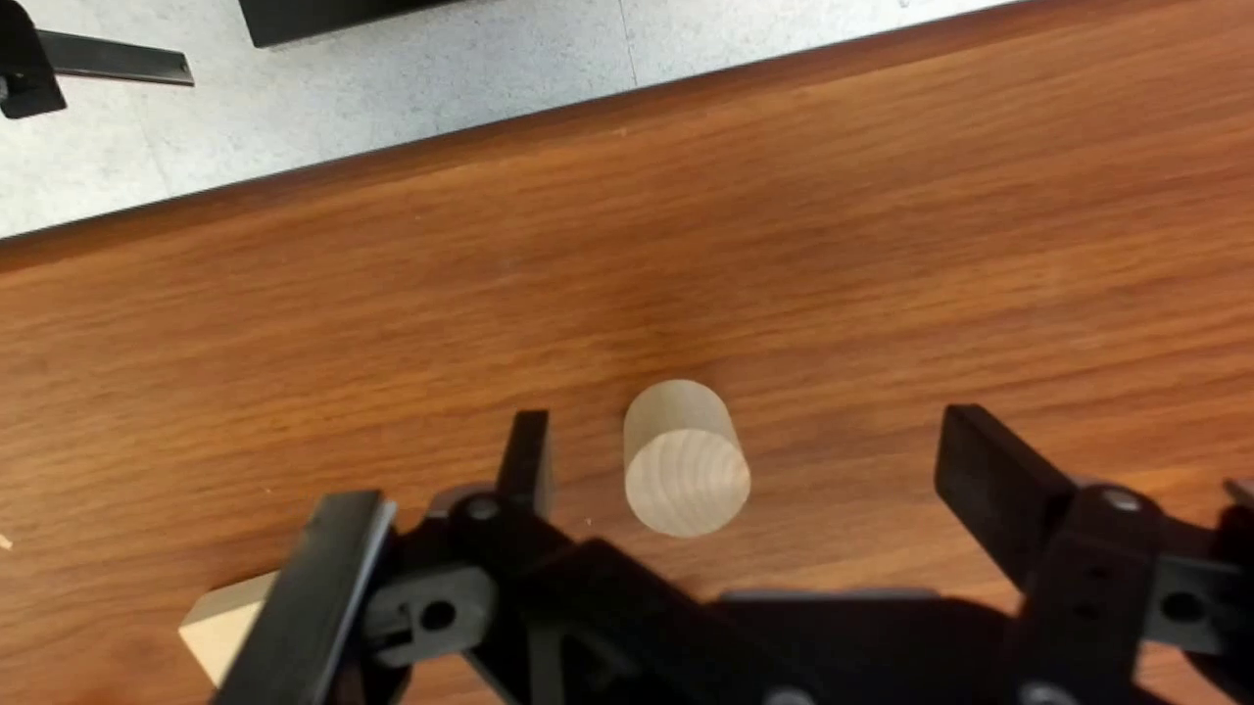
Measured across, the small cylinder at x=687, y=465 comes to 3 centimetres.
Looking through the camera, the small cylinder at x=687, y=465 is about 16 centimetres away.
